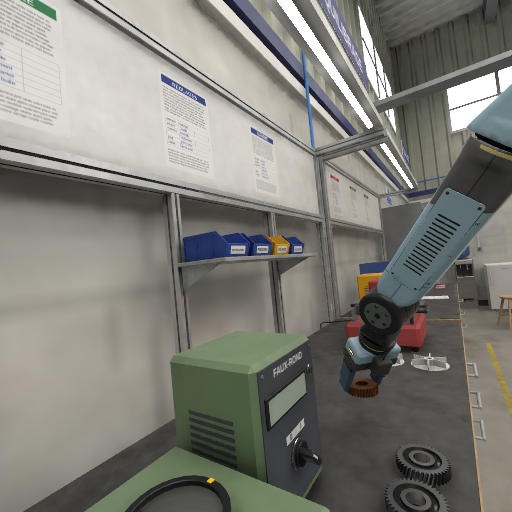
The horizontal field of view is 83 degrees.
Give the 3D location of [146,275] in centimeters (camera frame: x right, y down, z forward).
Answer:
(-32.8, 5.8, 86.7)

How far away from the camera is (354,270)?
2.649 metres

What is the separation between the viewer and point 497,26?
18.394 ft

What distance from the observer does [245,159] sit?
47.47 inches

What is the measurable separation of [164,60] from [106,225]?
1.797 feet

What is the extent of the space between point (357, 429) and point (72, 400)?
0.653 metres

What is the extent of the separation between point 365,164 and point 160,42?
10.183ft

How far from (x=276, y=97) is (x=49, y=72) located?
1.335m

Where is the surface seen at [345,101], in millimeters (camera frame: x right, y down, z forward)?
(409, -707, 1322)

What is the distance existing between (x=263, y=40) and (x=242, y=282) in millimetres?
1319

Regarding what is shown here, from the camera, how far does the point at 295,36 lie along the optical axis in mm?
914

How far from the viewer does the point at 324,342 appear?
4.378 feet

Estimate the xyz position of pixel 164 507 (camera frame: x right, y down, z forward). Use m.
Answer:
(-0.092, 0.254, 0.292)

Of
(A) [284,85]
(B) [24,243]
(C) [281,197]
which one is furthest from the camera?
(A) [284,85]

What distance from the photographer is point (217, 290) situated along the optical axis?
43.90 inches

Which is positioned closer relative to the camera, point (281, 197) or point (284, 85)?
point (281, 197)

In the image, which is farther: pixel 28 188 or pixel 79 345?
pixel 79 345

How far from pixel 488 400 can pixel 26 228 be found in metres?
3.125

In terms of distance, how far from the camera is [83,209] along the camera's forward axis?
73.7cm

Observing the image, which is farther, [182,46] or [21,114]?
[182,46]

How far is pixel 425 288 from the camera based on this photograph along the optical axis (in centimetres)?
43.4

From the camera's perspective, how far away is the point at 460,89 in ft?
19.475

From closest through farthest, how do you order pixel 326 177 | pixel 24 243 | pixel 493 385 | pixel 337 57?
pixel 24 243 → pixel 337 57 → pixel 326 177 → pixel 493 385
